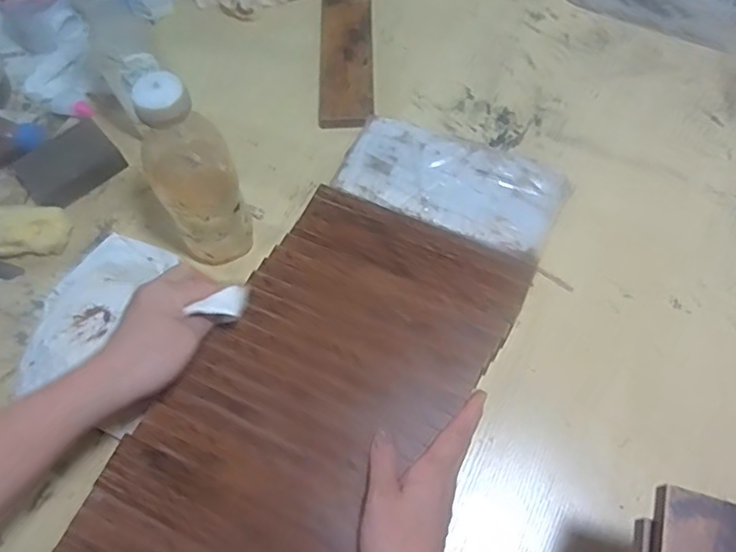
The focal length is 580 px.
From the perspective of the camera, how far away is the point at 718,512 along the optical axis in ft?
1.034

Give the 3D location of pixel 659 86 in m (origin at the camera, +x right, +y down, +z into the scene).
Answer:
(0.327, -0.213, 0.660)

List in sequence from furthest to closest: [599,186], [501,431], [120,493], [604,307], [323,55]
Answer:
1. [323,55]
2. [599,186]
3. [604,307]
4. [501,431]
5. [120,493]

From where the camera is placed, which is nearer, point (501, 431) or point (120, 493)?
point (120, 493)

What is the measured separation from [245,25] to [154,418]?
518mm

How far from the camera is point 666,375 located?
52.9cm

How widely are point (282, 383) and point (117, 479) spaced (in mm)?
144

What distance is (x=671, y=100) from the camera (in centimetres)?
64.8

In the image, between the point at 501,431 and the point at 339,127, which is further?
the point at 339,127

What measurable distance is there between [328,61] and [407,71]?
96 mm

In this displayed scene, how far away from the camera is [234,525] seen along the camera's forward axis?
429 millimetres

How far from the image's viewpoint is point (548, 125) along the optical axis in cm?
65.4

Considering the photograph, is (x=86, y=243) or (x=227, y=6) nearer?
(x=86, y=243)

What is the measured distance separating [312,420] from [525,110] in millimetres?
429

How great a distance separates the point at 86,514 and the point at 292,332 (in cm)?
20.8

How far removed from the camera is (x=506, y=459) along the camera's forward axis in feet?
1.618

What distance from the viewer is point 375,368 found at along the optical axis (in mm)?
473

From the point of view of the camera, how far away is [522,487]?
483mm

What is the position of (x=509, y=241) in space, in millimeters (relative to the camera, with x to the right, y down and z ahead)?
(126, -30, 519)

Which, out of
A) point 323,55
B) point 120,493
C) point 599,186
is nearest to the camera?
point 120,493

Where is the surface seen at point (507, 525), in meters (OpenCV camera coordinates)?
(0.114, 0.203, 0.469)

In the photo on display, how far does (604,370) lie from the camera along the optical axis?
0.531m

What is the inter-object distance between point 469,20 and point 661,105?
0.247 meters
